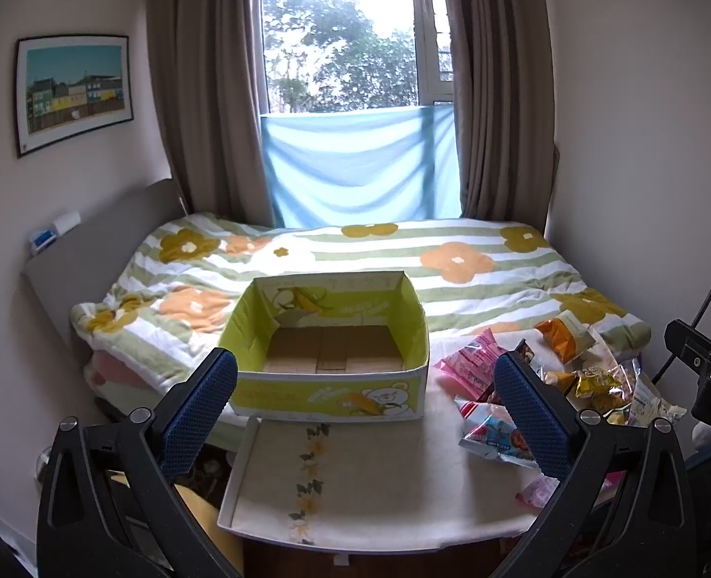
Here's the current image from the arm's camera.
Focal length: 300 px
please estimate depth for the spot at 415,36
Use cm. roughly 121.7 cm
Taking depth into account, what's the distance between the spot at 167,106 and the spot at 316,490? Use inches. roughly 73.5 in
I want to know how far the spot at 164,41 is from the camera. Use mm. roughly 1015 mm
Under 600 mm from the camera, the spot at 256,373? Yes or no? yes
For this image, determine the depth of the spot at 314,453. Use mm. roughly 413 mm
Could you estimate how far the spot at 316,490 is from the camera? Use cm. roughly 36.1 cm
